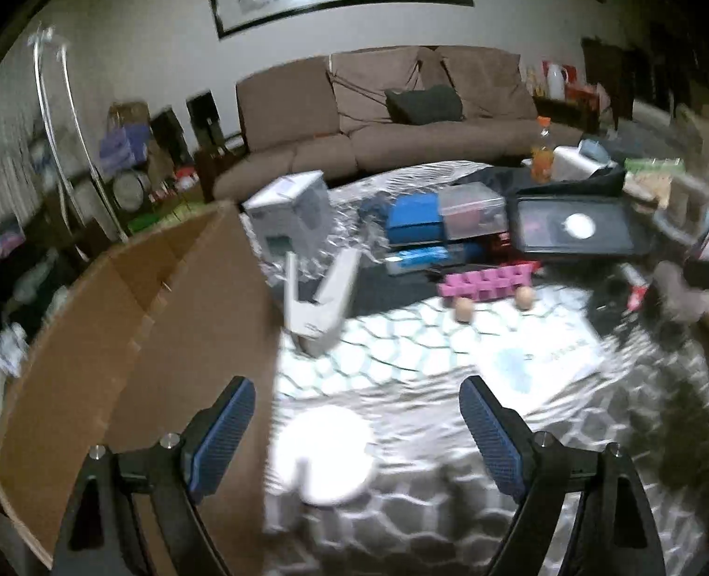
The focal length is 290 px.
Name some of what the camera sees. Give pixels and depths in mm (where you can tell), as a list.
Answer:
- cardboard box (139, 326)
- white round disc (324, 455): 178 mm
- patterned cloth (405, 364): 253 mm

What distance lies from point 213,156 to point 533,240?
1.282m

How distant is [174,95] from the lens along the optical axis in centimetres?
134.3

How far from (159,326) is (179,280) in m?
0.034

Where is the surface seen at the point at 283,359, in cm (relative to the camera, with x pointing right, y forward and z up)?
(-7.3, 28.4, -7.3)

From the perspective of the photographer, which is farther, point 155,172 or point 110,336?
point 155,172

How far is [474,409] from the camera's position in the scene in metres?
0.095

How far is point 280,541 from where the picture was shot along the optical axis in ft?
0.472

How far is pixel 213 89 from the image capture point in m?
1.389

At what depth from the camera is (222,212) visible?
0.212 meters

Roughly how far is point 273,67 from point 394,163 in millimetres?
1057

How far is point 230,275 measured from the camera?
212 millimetres

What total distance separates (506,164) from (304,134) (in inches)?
41.73

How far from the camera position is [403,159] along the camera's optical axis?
106.5cm

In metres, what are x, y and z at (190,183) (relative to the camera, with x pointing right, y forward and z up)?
(-0.831, 1.233, 0.542)

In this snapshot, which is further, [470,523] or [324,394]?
[324,394]

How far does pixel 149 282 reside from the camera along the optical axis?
0.278m

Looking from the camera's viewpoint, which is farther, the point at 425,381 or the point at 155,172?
the point at 155,172
